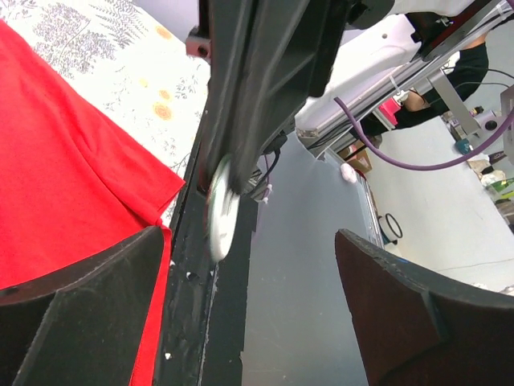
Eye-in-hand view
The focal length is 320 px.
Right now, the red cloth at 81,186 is 25.3 cm from the gripper tips.
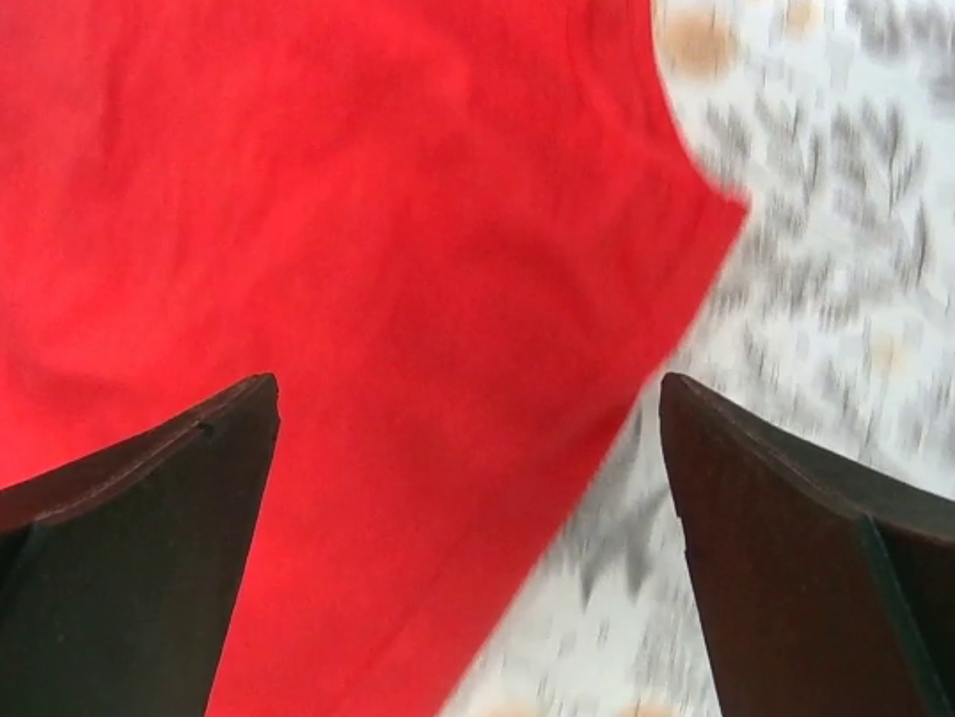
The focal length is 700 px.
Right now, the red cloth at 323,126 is 19.3 cm from the gripper tips.
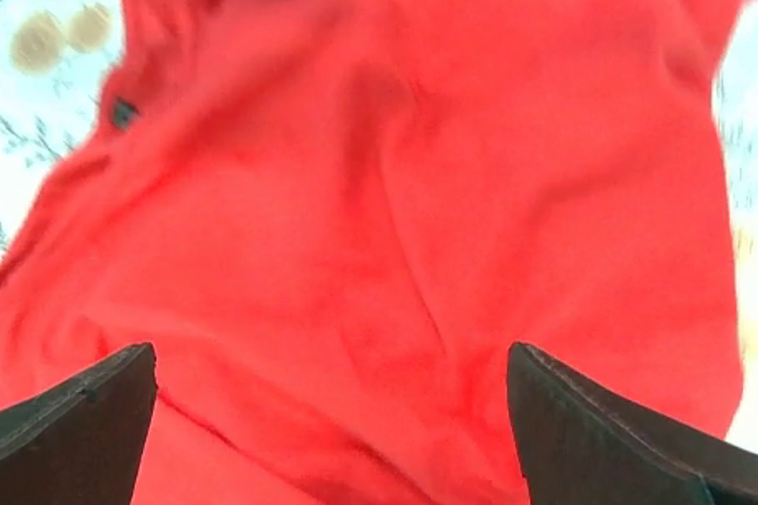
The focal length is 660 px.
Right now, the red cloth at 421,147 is 15.6 cm from the gripper tips.
